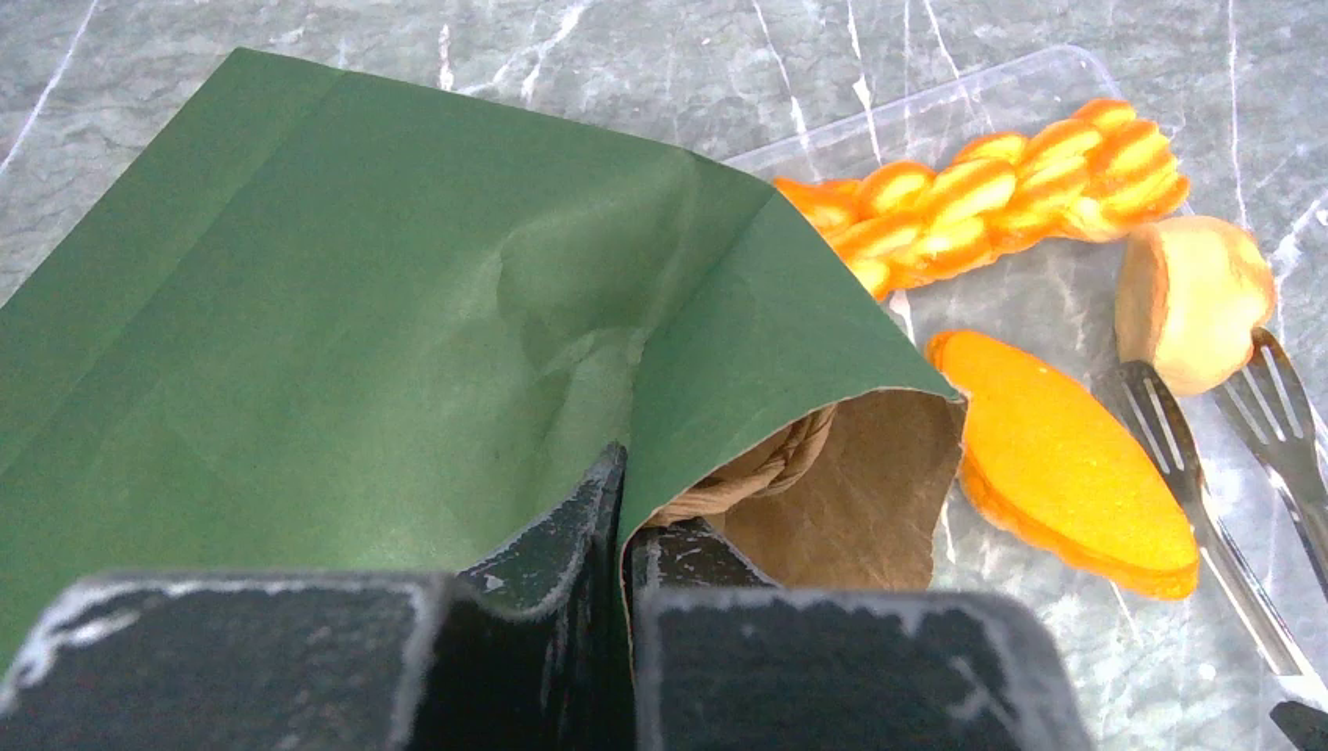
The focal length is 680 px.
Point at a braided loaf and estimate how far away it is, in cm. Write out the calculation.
Location: (1081, 180)
Edge pixels: (972, 143), (999, 256)
Span in pixels = sqrt((999 - 972)**2 + (256 - 143)**2) = 116 px
Real span ~ 6.1 cm
Distance = focal length * real span / span in pixels = 680 * 6.1 / 116 = 35.8 cm
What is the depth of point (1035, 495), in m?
0.275
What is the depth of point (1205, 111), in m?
0.389
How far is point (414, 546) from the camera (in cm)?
23.3
